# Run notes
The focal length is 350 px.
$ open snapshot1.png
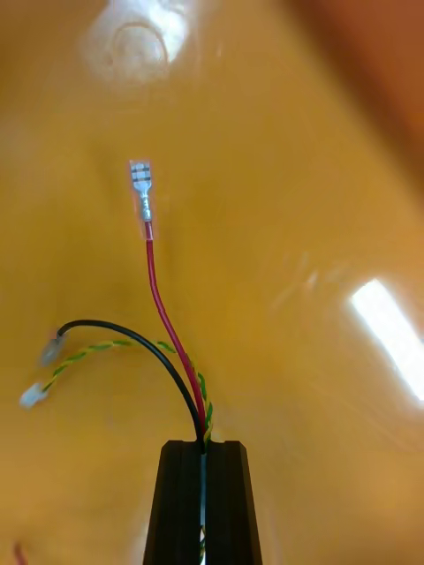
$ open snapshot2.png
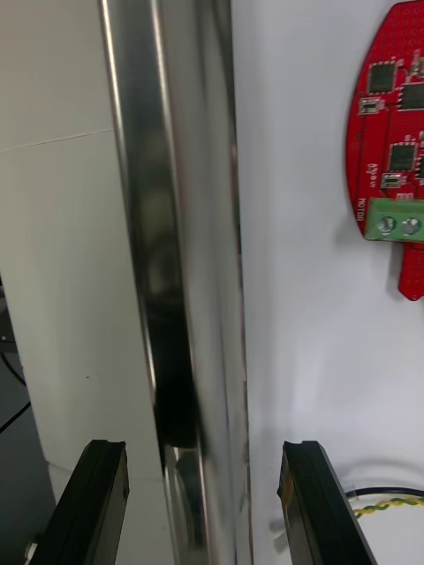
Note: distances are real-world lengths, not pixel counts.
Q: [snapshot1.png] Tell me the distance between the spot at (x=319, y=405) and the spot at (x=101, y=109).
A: approximately 0.14 metres
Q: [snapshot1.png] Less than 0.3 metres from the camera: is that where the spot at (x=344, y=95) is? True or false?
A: true
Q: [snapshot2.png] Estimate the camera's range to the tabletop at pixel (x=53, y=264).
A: approximately 0.11 metres
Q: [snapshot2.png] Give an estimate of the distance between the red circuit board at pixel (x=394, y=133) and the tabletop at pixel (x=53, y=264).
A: approximately 0.10 metres
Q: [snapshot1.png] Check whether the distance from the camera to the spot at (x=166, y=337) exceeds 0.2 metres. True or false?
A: false
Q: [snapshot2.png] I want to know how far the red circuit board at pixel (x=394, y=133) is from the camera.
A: approximately 0.08 metres
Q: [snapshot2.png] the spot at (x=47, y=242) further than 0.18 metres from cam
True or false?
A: false
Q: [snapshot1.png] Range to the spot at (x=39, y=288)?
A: approximately 0.13 metres
